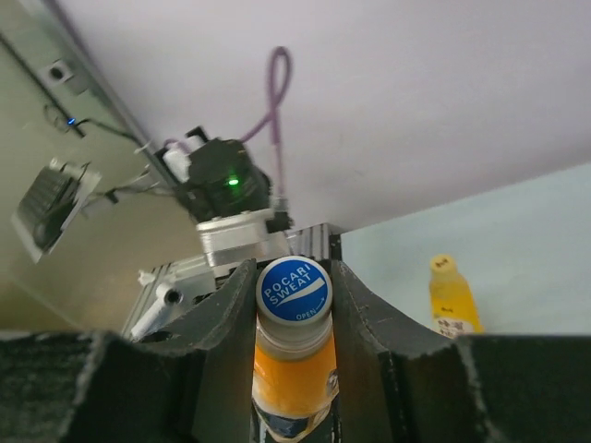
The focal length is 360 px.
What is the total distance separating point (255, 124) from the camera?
789 mm

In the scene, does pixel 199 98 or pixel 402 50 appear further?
pixel 199 98

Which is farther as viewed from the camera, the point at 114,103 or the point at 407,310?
the point at 114,103

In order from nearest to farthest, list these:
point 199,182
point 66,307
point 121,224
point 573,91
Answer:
point 199,182, point 573,91, point 121,224, point 66,307

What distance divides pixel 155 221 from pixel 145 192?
0.224 m

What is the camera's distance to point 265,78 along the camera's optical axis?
72.6 cm

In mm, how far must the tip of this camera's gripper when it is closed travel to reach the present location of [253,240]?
87

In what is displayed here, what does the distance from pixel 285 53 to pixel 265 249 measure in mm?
566

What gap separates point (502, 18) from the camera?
0.637m

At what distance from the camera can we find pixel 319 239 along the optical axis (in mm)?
917

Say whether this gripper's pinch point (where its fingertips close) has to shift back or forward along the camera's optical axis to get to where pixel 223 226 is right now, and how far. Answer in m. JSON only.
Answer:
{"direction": "forward", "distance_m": 0.083}

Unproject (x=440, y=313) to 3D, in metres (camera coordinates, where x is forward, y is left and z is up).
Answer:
(0.472, -0.185, -0.118)

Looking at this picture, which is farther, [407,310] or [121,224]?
[121,224]

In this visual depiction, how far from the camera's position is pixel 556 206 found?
699 mm

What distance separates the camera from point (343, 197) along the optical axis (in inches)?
35.57

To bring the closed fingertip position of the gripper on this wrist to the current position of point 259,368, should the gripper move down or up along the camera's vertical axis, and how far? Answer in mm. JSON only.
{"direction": "down", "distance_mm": 43}

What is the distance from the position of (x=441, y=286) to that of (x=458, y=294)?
0.086 feet

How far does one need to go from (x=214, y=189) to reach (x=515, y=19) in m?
0.663

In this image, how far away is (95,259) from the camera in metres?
1.278

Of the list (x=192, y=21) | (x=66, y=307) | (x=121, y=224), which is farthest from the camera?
(x=66, y=307)

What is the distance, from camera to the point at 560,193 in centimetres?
71.7

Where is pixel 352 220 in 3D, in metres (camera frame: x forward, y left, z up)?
(0.946, -0.137, 0.009)

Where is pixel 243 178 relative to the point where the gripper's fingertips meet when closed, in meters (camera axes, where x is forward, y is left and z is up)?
(0.148, 0.045, 0.054)

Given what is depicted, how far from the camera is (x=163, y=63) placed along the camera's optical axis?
28.18 inches

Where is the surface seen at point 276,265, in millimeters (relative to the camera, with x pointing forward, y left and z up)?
(130, 8, -15)

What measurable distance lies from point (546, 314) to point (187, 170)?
1.885 feet
